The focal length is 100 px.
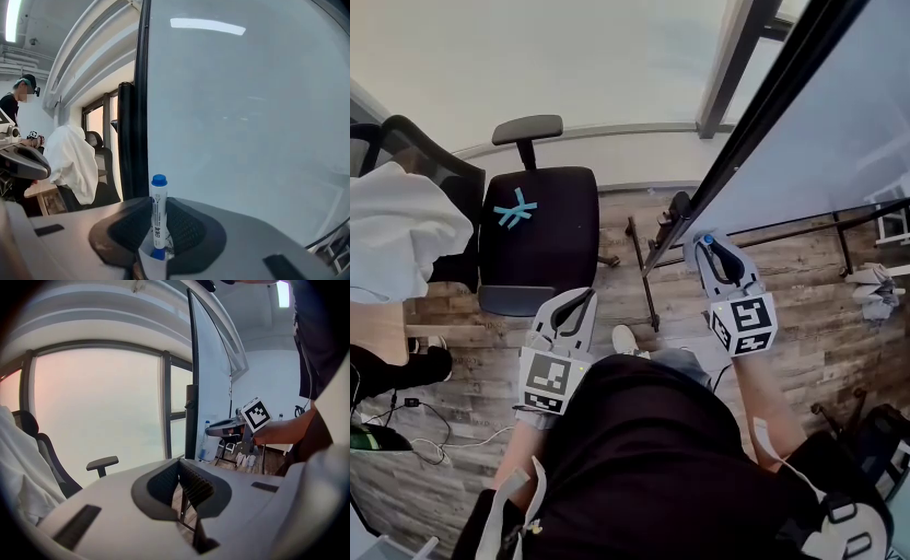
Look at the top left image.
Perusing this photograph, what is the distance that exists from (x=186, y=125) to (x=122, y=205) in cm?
10.3

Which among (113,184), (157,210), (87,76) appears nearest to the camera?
(157,210)

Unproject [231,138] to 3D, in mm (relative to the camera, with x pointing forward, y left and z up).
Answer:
(106, -61, 2)

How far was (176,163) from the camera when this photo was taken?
0.118 m

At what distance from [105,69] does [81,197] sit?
1.316m

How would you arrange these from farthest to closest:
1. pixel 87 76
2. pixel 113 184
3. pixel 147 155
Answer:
pixel 87 76 → pixel 113 184 → pixel 147 155

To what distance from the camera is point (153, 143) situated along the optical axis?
12.2cm

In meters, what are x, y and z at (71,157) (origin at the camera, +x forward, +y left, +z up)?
(0.432, 0.629, -0.093)

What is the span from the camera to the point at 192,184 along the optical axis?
0.375 feet

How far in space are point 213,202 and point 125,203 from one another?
10.0 cm

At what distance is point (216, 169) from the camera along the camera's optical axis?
4.31 inches

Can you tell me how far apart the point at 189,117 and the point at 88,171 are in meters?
0.763

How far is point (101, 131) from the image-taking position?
53.87 inches

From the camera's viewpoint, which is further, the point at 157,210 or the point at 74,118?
the point at 74,118

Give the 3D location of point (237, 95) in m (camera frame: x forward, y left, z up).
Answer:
(0.104, -0.070, 0.050)

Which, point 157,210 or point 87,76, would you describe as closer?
point 157,210

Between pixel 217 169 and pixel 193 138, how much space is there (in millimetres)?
44

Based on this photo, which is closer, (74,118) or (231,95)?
(231,95)

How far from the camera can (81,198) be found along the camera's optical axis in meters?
0.432

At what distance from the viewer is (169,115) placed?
0.386ft

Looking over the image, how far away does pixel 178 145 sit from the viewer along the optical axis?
11.7 cm

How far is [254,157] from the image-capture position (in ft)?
0.333

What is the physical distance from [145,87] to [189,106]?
2.41 inches
